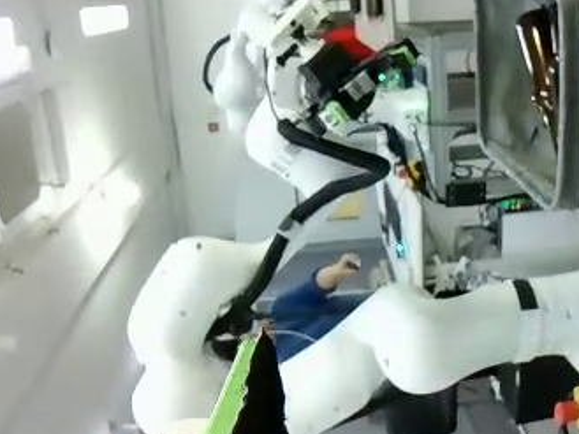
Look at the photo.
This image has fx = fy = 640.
In the real scene, point (463, 160) and point (498, 44) are separated by 1.68 m, point to point.
Checking point (463, 160) against point (34, 350), the farther from the camera turns out to be point (34, 350).
From the viewpoint of this photo, point (124, 304) is 4.32 m away.
The z-distance from the camera to point (432, 62) is 2.19 m.
The image puts point (139, 206) at a depth of 4.91 m.
Relative to point (498, 44), point (409, 174) is further back by 1.75 m.
The actual distance between point (34, 350) and point (124, 304) is close to 1.41 m.
